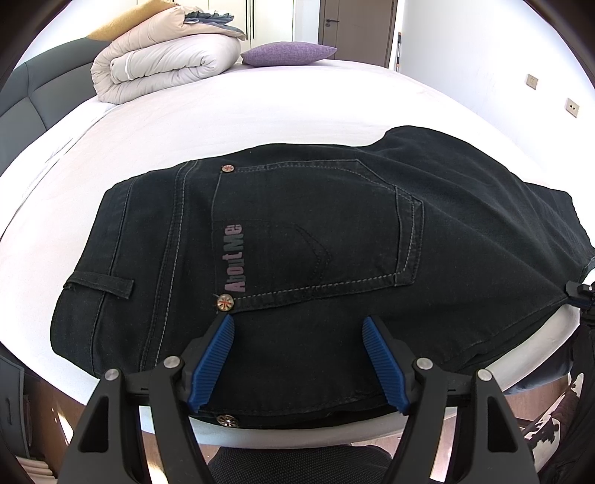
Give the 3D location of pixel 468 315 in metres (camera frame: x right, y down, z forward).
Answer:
(0.116, 0.043, 0.113)

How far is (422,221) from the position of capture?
0.414 ft

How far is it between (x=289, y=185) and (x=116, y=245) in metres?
0.132

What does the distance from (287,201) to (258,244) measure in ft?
0.107

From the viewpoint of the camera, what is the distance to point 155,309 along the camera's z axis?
11.6cm

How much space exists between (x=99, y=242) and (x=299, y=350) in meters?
0.160

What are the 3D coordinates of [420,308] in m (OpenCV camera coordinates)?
(0.075, 0.035, 0.116)

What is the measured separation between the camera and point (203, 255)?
5.14 inches

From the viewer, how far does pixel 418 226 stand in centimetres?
12.5

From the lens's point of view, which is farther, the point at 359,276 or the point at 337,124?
the point at 337,124

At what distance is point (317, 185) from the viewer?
144 millimetres

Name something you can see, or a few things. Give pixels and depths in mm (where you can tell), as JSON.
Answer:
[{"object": "white bed", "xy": [231, 112], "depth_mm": 330}, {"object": "dark grey headboard", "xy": [34, 97]}, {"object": "purple cushion", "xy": [288, 54]}, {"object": "round metal rivet", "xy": [225, 302], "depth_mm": 117}, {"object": "folded beige duvet", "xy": [164, 63]}, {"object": "pants", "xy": [316, 238], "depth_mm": 122}]

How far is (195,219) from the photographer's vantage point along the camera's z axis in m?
0.138

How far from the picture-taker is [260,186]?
0.472ft

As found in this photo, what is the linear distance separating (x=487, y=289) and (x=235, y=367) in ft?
0.556

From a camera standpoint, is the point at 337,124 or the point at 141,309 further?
the point at 337,124

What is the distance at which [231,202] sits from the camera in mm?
138
